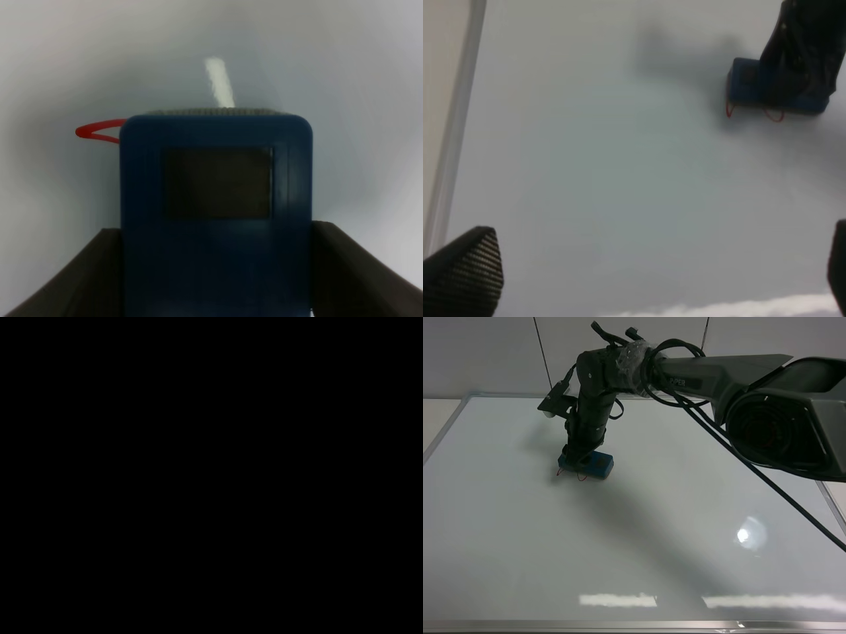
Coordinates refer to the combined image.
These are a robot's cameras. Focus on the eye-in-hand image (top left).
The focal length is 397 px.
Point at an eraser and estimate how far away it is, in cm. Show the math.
Location: (216, 218)
Edge pixels: (121, 212), (311, 212)
Span in pixels = 311 − 121 = 190 px
Physical span ≈ 5.3 cm
Depth = focal length × physical span / span in pixels = 397 × 5.3 / 190 = 11.1 cm
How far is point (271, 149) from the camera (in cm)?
11.0
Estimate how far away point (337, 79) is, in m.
0.147
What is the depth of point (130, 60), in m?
0.141
